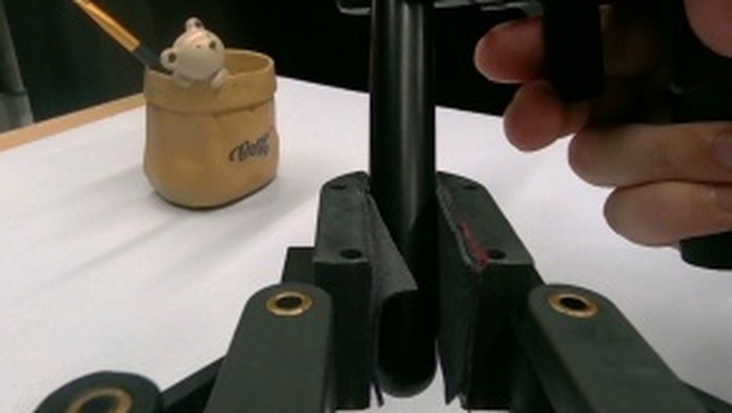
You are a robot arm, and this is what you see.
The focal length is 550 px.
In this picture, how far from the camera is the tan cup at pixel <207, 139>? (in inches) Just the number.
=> 12.0
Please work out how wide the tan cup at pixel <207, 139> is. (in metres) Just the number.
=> 0.072
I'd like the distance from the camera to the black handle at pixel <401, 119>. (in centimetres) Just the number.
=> 8.8
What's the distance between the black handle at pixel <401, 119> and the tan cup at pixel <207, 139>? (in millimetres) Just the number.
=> 235
